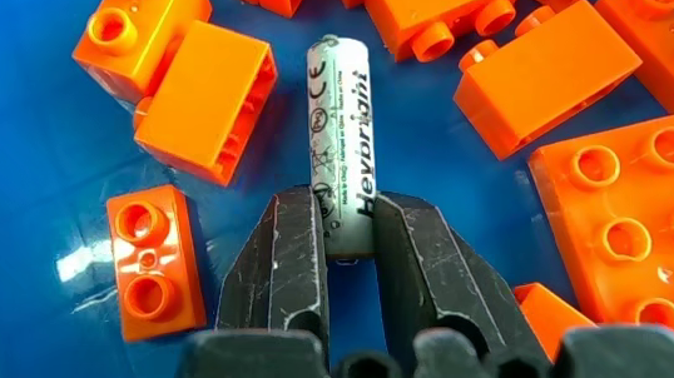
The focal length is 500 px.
What's the biggest dimension of the battery at (x=337, y=69)?
(a) 10 cm
(b) 5 cm

b

I'd like the distance from the camera to the orange brick at (x=566, y=59).
(a) 25 cm
(b) 10 cm
(c) 16 cm
(d) 6 cm

b

what depth is the battery at (x=337, y=69) at
(a) 4 cm
(b) 6 cm
(c) 17 cm
(d) 10 cm

d

How far is the orange brick at (x=566, y=59) from the battery at (x=337, y=69)?
(a) 9 cm
(b) 5 cm

b

